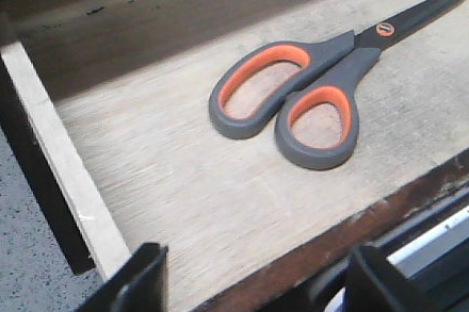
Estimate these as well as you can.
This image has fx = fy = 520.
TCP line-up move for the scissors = right 4.3cm, then up 0.6cm
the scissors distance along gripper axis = 18.1cm
